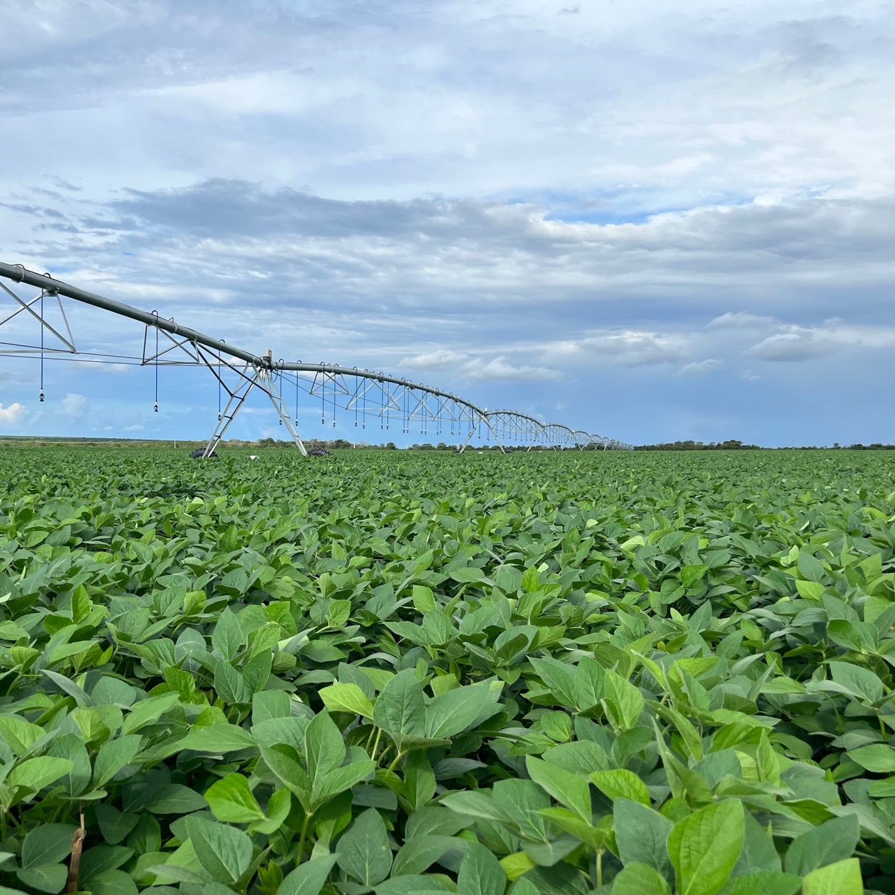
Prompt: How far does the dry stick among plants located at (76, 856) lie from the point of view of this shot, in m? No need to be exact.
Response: 0.98

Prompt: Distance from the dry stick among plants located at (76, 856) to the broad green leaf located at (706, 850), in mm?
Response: 645

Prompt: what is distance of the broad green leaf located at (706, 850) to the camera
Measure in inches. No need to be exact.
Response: 31

